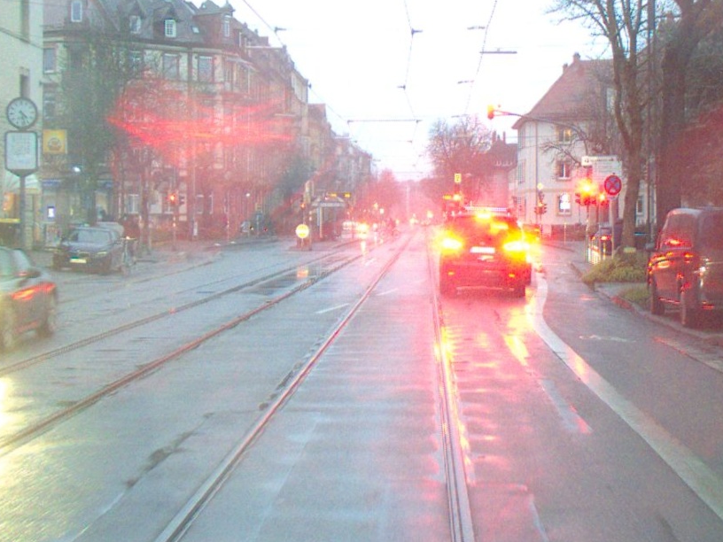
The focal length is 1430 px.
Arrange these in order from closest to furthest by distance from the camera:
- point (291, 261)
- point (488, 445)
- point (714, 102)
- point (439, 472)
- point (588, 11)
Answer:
point (439, 472) < point (488, 445) < point (588, 11) < point (714, 102) < point (291, 261)

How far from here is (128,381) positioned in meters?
14.2

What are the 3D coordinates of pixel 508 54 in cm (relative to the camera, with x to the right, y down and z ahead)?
(650, -919, 6304)

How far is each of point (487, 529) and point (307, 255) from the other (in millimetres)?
65399

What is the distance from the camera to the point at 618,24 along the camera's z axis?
3654 centimetres

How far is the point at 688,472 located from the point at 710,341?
11524 mm

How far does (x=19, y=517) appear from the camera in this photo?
7.58 metres

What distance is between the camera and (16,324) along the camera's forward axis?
1756cm

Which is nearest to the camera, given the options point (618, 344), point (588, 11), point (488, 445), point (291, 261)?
point (488, 445)

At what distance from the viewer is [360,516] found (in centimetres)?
755

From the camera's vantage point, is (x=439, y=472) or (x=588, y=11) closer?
(x=439, y=472)

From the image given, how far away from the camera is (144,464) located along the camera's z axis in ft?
30.4

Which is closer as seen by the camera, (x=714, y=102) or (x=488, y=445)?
(x=488, y=445)

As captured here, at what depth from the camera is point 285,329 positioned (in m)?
20.2

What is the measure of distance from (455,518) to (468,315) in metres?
16.2

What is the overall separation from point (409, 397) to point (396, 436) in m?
2.35

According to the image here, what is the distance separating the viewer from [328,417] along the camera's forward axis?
11.6m

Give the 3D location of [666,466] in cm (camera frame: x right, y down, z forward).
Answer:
(197, 121, 917)

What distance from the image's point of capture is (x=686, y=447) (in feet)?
32.4

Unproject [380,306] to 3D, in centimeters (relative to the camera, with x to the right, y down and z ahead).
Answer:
(36, 62, 2597)

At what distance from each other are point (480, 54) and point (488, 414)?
52879 millimetres

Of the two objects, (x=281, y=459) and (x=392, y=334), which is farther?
(x=392, y=334)

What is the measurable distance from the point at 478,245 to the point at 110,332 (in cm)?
1149
